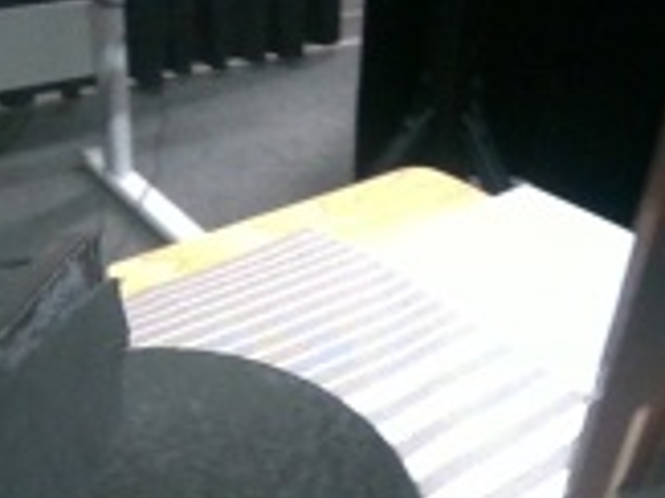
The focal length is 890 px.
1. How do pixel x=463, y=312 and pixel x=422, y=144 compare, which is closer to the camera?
Should be pixel x=463, y=312.
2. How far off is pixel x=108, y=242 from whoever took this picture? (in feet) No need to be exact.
It's about 6 ft away.
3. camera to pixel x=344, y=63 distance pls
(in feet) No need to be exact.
The camera is 9 ft from pixel x=344, y=63.
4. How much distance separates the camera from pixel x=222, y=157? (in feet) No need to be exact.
Roughly 7 ft from the viewpoint.
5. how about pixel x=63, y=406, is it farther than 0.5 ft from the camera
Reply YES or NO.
NO
